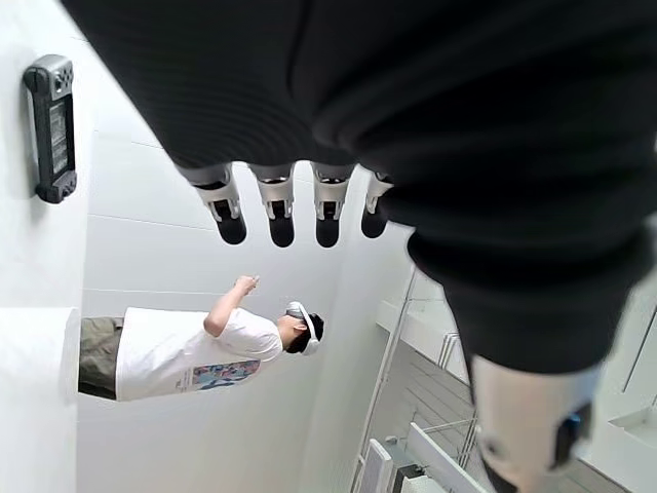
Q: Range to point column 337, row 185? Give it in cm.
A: 15.2cm
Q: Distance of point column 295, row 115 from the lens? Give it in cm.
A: 7.1cm
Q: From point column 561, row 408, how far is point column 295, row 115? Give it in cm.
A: 9.2cm
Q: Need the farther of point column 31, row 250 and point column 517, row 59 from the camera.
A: point column 31, row 250
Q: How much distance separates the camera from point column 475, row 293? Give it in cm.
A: 6.4cm
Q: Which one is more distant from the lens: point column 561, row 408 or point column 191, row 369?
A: point column 191, row 369
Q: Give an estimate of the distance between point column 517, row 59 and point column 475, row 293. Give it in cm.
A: 4.0cm
